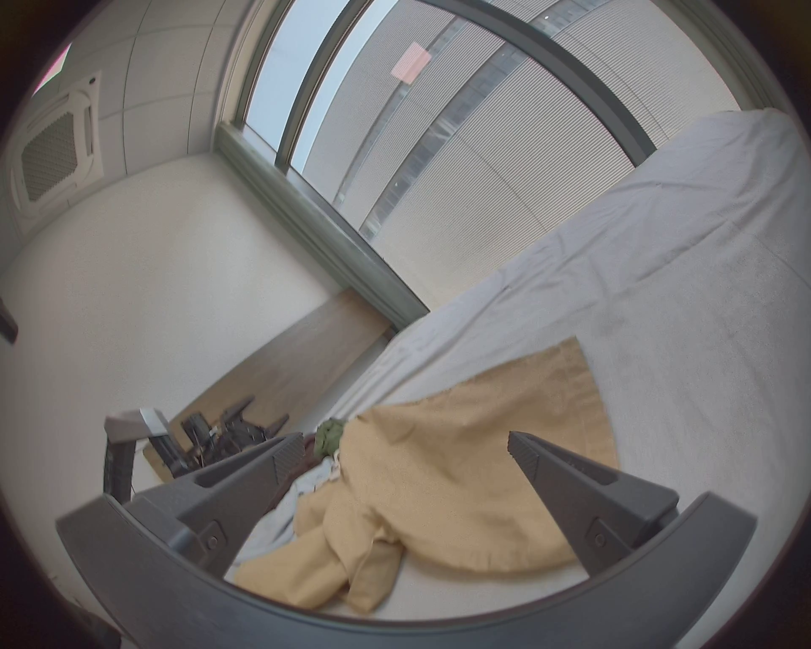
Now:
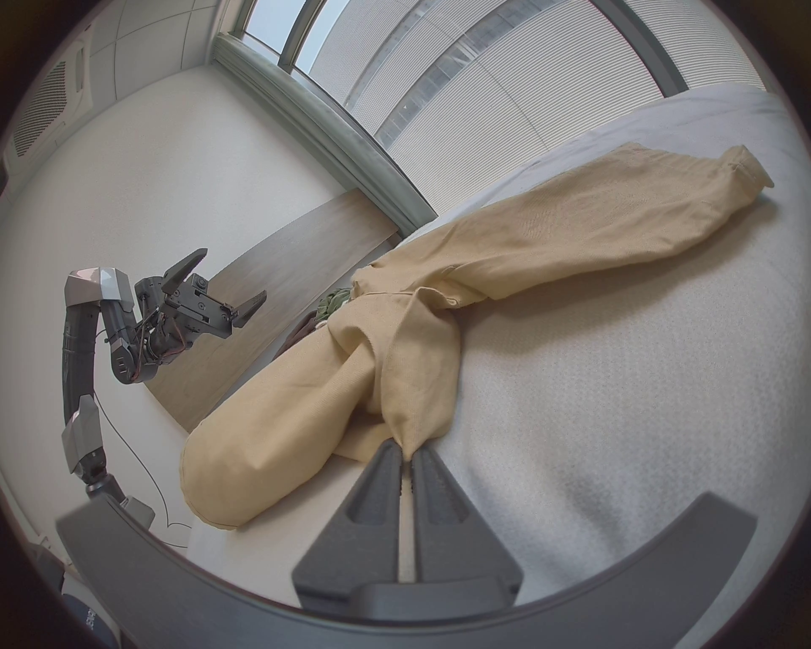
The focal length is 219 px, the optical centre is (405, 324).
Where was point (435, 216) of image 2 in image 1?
[424, 311]
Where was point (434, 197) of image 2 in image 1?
[423, 289]
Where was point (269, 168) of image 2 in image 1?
[269, 268]
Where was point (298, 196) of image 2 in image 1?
[297, 297]
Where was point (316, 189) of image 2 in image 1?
[313, 289]
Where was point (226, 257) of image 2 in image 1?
[231, 359]
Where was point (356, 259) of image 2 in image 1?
[351, 359]
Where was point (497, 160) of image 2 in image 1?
[476, 257]
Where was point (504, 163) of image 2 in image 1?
[483, 259]
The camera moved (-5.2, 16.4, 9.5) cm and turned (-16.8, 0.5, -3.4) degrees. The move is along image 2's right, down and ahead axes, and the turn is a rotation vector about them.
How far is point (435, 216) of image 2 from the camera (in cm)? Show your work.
Same point in image 1: (424, 311)
Lens distortion: too large to triangulate
Depth by eye: about 118.5 cm
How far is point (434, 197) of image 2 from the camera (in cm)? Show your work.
Same point in image 1: (423, 289)
Lens distortion: too large to triangulate
Depth by eye: about 119.2 cm
